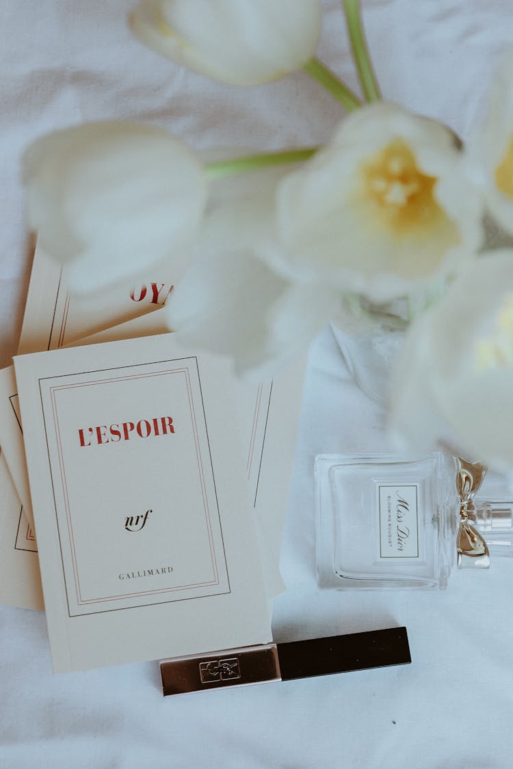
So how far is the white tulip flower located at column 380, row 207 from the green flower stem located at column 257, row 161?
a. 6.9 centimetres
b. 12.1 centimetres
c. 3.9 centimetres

c

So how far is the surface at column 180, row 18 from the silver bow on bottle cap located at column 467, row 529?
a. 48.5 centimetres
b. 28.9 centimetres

b

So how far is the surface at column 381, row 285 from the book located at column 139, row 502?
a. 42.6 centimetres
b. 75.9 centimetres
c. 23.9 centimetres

c

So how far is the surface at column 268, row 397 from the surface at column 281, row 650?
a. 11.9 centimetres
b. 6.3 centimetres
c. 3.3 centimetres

a

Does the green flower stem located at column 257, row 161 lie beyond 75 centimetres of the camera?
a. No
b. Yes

a

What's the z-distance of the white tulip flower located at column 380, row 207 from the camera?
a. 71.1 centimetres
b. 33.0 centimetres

b

